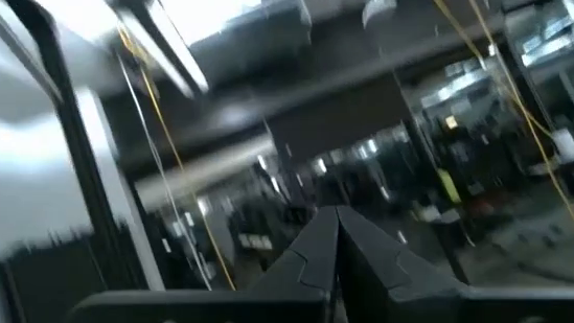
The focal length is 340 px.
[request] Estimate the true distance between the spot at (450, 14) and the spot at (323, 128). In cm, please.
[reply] 192
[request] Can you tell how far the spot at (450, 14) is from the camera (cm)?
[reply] 368
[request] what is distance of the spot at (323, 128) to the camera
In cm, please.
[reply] 379
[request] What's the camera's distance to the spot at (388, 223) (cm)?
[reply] 370
